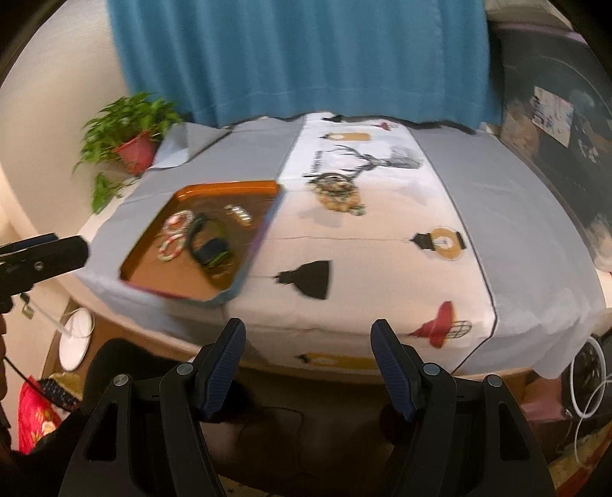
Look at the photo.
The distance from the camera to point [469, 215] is 30.8 centimetres.
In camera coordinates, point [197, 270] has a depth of 30.7 centimetres.
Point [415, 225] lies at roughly 30.7 centimetres from the camera.
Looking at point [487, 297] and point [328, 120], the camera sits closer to point [487, 297].
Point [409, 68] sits 42.9 centimetres from the camera.
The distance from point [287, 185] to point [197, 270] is 21.9 centimetres.
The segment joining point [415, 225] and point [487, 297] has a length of 14.3 centimetres.
